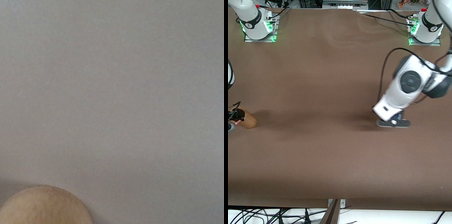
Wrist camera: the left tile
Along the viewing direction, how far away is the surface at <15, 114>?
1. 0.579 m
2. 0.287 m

2.

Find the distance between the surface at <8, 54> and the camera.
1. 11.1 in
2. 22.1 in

1.

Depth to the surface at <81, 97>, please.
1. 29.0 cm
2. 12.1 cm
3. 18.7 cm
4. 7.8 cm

1.

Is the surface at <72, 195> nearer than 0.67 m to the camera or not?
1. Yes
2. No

1.

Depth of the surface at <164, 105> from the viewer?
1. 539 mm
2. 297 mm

2.

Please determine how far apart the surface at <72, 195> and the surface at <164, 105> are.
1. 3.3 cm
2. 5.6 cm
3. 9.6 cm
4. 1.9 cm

3.

